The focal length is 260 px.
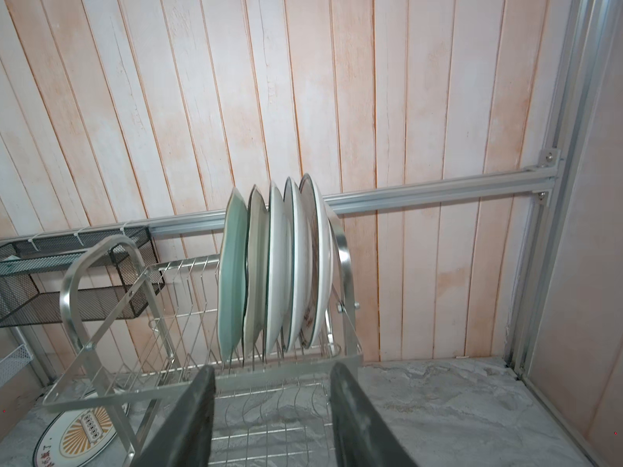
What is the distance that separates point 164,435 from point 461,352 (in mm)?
750

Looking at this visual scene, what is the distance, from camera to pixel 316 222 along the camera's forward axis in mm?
275

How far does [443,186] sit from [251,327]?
420mm

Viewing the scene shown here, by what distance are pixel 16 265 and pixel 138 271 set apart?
252 millimetres

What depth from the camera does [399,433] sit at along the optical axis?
19.91 inches

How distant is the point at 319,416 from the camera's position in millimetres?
530

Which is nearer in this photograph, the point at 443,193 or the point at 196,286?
the point at 443,193

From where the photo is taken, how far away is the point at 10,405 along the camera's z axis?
1.785ft

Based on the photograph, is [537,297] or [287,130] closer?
[287,130]

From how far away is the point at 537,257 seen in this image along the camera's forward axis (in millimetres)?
561

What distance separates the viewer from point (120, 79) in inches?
17.46

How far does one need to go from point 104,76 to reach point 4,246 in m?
0.41

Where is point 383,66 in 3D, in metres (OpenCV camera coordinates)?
(0.118, -0.270, 0.470)

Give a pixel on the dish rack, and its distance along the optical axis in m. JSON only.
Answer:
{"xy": [67, 299], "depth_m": 0.255}

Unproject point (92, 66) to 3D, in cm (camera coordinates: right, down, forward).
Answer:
(-41.6, -29.9, 43.0)

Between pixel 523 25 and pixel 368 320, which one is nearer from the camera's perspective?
pixel 523 25

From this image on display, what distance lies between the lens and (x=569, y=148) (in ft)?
1.61

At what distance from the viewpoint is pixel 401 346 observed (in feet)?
2.18
